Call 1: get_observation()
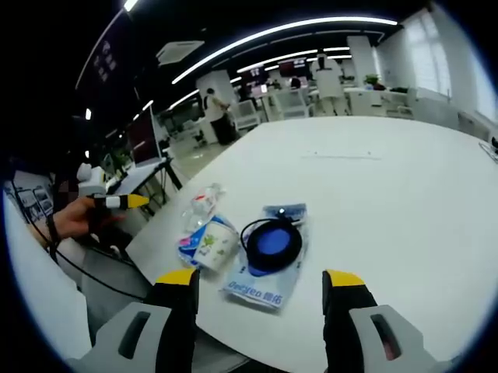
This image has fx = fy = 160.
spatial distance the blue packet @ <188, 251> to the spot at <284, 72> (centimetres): 351.1
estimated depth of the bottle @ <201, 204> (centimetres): 43.3
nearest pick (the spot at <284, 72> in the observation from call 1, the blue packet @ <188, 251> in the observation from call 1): blue packet @ <188, 251> in the observation from call 1
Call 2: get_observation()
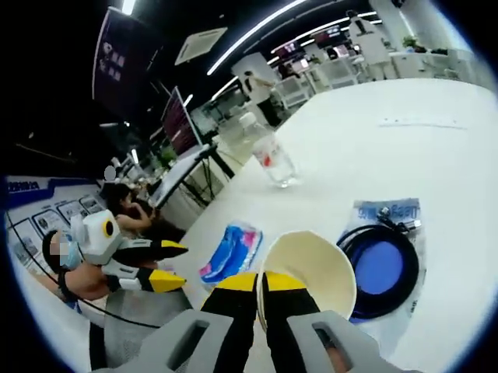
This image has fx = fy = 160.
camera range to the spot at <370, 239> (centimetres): 16.0
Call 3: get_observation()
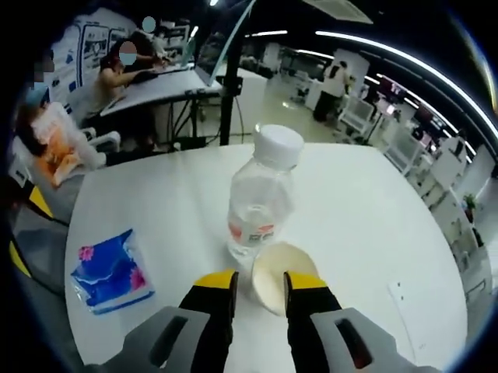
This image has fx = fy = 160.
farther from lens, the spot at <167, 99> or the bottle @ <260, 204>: spot at <167, 99>
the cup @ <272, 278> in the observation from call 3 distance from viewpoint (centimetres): 13.4
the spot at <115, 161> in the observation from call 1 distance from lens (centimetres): 108.8
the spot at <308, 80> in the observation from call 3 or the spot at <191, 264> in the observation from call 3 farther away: spot at <308, 80> in the observation from call 3
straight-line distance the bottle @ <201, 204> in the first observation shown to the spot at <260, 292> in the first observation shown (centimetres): 28.9
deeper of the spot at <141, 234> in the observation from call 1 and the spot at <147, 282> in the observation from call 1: spot at <141, 234> in the observation from call 1
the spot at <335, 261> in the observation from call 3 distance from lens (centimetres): 24.1
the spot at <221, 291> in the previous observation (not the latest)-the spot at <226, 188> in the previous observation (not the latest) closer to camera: spot at <221, 291> in the previous observation (not the latest)
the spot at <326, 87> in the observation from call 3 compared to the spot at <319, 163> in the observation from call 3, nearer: spot at <319, 163> in the observation from call 3
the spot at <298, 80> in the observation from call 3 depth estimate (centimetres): 327.3
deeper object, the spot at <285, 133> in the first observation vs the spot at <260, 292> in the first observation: spot at <285, 133> in the first observation
